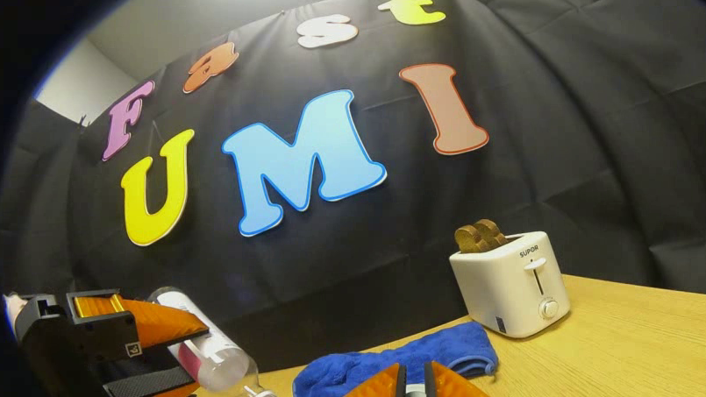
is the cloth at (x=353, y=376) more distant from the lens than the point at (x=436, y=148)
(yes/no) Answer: No
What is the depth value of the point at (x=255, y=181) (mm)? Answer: 629 mm
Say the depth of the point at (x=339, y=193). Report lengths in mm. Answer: 601 mm
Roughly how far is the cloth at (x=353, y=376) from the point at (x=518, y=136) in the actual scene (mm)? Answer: 710 mm
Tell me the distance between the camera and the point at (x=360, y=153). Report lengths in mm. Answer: 626 mm
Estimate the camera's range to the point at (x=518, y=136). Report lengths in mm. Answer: 622 mm
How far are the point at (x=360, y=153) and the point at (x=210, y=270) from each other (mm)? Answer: 452 mm
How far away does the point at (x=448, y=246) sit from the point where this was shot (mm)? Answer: 558 mm
